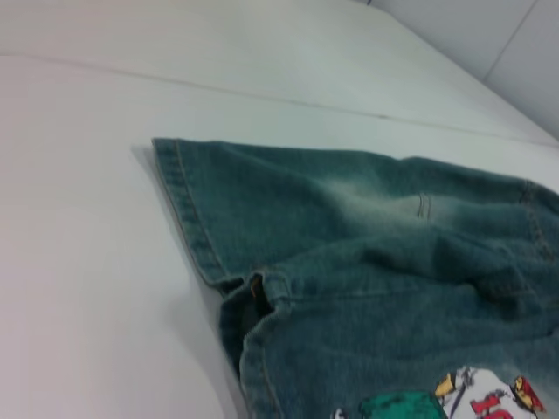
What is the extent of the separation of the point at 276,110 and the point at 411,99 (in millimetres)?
312

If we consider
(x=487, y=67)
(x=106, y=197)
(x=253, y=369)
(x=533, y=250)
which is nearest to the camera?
(x=253, y=369)

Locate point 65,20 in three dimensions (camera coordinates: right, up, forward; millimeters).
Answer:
(-203, 187, 523)

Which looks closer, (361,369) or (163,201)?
(361,369)

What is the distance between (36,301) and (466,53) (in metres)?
1.132

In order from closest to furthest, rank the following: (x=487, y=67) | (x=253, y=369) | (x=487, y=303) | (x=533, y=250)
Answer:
(x=253, y=369), (x=487, y=303), (x=533, y=250), (x=487, y=67)

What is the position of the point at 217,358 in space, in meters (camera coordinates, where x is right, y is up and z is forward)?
(-0.028, -0.073, 0.268)

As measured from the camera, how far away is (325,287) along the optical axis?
0.327 m

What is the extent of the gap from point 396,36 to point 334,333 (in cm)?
96.4

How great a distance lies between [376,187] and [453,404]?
22.4cm

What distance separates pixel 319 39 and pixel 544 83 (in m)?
0.477

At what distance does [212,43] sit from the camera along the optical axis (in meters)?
0.640

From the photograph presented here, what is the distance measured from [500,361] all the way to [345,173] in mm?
200

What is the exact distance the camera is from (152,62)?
526 millimetres

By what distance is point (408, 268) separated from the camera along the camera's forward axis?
0.373 m

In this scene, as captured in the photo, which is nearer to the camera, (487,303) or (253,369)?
(253,369)

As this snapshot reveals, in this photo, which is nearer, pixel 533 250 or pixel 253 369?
pixel 253 369

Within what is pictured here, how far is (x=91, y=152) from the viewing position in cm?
36.6

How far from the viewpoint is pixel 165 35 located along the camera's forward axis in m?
0.601

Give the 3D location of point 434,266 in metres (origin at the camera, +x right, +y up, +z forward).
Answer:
(0.115, -0.039, 0.383)

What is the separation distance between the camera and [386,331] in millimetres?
329

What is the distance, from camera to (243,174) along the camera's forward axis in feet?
1.340

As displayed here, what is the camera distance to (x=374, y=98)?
0.720m
